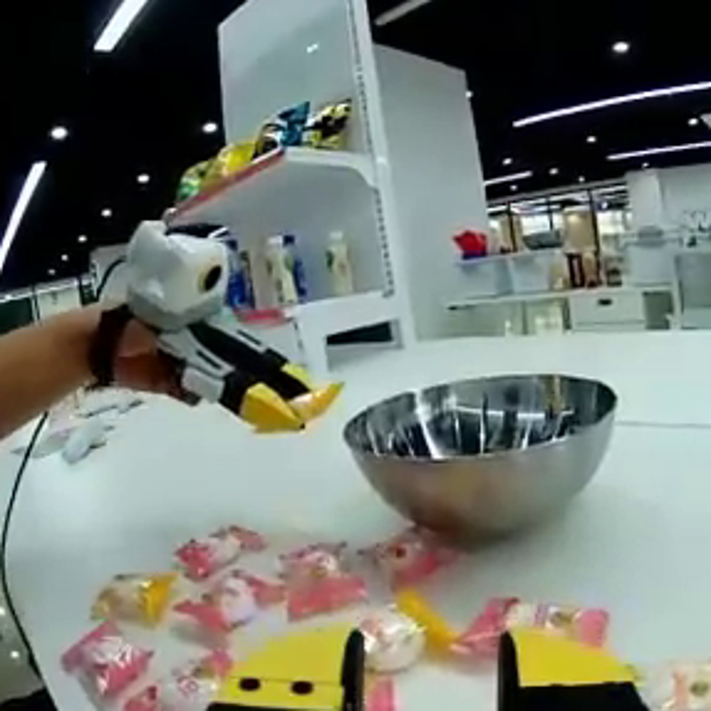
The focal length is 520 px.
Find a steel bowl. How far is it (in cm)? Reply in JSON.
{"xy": [474, 459], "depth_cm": 28.8}
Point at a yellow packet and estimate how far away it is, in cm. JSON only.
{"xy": [699, 699], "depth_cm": 16.5}
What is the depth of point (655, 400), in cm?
61.8
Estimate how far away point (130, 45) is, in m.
2.501
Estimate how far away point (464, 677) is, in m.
0.229
